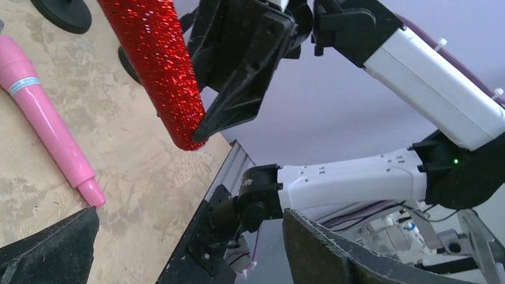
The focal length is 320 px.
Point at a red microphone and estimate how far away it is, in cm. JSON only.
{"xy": [138, 6], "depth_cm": 15.8}
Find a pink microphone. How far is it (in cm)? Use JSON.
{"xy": [13, 70], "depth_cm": 36.4}
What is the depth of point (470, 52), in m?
0.582
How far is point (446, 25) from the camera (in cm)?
57.4
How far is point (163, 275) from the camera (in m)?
0.434
